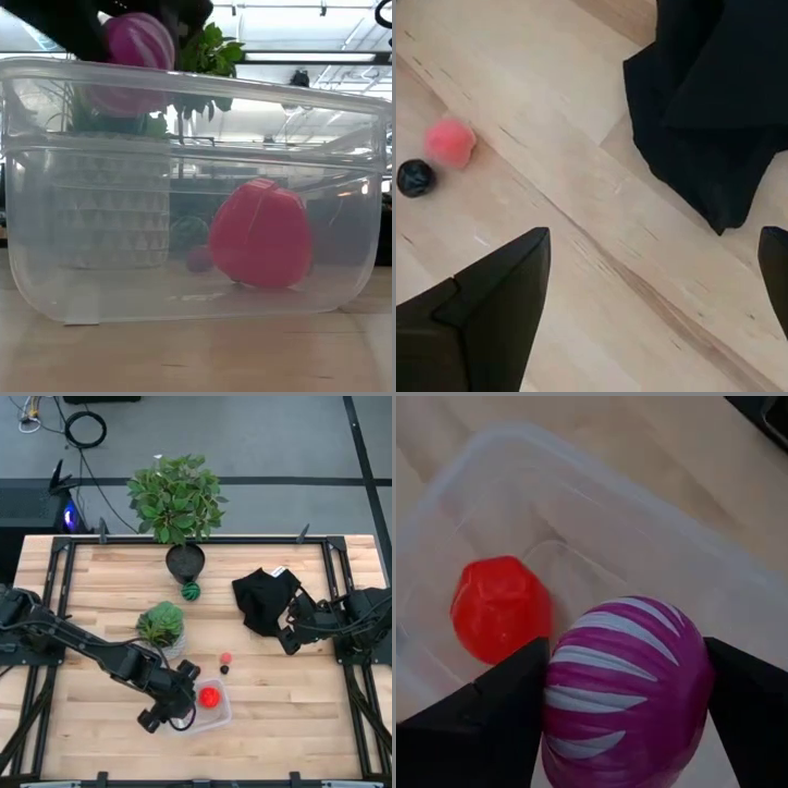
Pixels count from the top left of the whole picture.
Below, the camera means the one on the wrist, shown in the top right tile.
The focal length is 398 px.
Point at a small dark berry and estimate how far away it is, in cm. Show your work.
Pixel: (414, 179)
Endpoints: (416, 158), (416, 197)
Size in the image = 197 - 158 = 39 px
Real size ≈ 2.5 cm
Distance from the camera = focal length * real size / size in the image = 398 * 2.5 / 39 = 25.5 cm
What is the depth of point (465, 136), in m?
0.257
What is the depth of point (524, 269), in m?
0.083
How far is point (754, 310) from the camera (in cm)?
22.4
